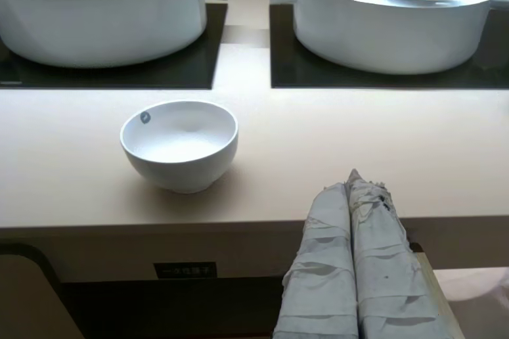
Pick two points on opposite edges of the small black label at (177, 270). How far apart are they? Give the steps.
Real span ≈ 5.9 cm
Opposite edges: (156, 271), (216, 269)
Span in the image = √((216 - 156)² + (271 - 269)²) = 60 px
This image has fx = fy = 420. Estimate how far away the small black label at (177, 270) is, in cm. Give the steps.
Distance from the camera = focal length × real span / span in the image = 420 × 5.9 / 60 = 41.3 cm
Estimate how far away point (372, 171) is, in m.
0.450
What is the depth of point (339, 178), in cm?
44.1
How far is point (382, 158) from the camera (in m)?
0.469
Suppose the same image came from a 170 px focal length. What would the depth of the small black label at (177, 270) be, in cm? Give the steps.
Distance from the camera = focal length × real span / span in the image = 170 × 5.9 / 60 = 16.7 cm
